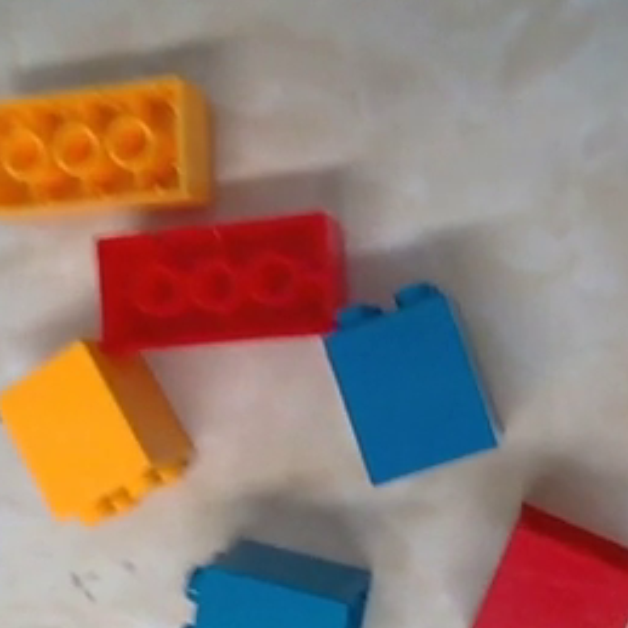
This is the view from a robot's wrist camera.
Input: Which arrow key, left or right, moves a cursor on this image from the blue brick @ (401, 362) toward the long red lego @ (558, 609)?
1: right
2: left
Output: 1
Input: Suppose a detector swapped the horizontal pixel positions of the blue brick @ (401, 362) and the long red lego @ (558, 609), with x growing rightward. Would the x-value it gives the blue brick @ (401, 362) be too large or too small?
1: too small
2: too large
Output: 2
Input: Trimming the image upward from its lower edge, which of the long red lego @ (558, 609) or the yellow brick @ (95, 427) is the first to be trimmed off?
1: the long red lego
2: the yellow brick
Output: 1
Input: To push the yellow brick @ (95, 427) out of the shot without it ever being centred, should the camera turn right or left?
1: right
2: left
Output: 1
